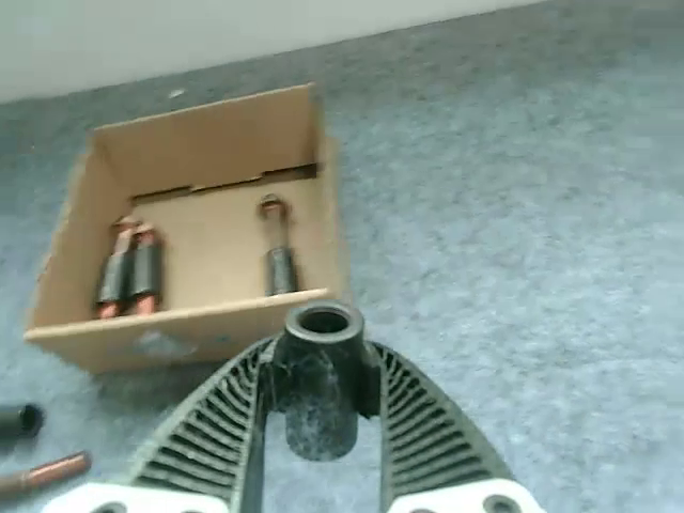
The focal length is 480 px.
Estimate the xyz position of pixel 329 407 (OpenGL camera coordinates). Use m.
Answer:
(-0.006, -0.035, -0.112)

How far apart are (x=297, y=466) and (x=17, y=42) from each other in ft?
1.402

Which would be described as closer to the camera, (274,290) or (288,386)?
(288,386)

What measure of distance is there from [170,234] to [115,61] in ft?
0.692

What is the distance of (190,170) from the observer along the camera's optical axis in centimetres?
32.7

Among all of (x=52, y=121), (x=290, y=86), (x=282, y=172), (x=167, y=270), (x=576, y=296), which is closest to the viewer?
(x=576, y=296)

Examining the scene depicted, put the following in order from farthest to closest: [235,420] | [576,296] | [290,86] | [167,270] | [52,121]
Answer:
[52,121] → [290,86] → [167,270] → [576,296] → [235,420]

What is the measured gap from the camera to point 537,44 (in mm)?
364

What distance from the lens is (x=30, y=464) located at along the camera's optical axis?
0.247 meters

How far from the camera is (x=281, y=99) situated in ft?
0.977

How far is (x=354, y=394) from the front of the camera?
0.375 ft

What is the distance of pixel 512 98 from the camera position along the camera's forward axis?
0.336 meters

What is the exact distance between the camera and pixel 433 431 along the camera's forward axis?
9.2 cm

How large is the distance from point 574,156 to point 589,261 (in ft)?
0.254

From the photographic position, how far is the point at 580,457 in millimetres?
204

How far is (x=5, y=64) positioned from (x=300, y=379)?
47.9cm

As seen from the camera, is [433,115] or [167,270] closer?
[167,270]

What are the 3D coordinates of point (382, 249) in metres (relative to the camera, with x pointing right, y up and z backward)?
(0.016, 0.004, -0.283)

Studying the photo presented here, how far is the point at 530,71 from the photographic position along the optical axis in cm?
34.9

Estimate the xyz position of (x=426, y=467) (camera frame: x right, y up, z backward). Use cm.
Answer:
(1.2, -3.6, -8.3)

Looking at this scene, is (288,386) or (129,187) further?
(129,187)

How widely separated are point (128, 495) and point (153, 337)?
0.531 feet

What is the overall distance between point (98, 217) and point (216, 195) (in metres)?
0.074
